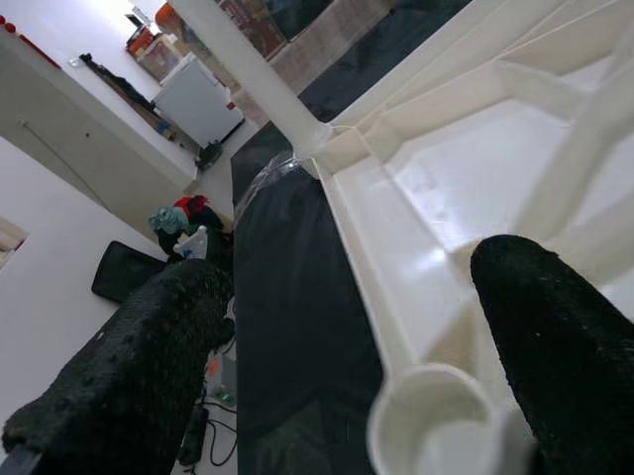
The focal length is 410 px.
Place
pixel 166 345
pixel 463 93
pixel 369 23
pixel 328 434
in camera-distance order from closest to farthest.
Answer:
pixel 166 345, pixel 328 434, pixel 463 93, pixel 369 23

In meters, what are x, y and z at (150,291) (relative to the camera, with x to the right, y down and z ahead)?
(-0.033, 0.011, 0.077)

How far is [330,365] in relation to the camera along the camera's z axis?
249 millimetres

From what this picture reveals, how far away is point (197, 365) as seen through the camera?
81 millimetres

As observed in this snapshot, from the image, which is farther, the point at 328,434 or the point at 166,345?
the point at 328,434

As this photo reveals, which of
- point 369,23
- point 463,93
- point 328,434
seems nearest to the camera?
point 328,434

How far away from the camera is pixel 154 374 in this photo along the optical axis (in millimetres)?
65

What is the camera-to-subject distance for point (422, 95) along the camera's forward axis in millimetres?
320

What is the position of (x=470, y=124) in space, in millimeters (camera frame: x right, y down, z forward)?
(105, -81, 290)

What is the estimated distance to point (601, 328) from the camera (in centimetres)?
6.3

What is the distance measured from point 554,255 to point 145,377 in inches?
3.18

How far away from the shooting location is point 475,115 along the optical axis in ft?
0.959

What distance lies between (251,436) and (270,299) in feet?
0.373

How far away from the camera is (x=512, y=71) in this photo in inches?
10.63

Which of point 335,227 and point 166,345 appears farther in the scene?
point 335,227

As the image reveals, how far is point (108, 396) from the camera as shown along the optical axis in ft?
0.188

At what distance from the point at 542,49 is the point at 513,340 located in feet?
0.792

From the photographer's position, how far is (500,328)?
0.089 meters

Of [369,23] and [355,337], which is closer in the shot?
[355,337]

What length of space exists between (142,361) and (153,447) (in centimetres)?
1.5

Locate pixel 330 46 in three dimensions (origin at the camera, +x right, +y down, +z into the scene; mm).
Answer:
(17, -505, 1065)

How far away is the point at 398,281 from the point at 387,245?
0.035 m

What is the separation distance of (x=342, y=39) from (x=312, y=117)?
2.607 ft
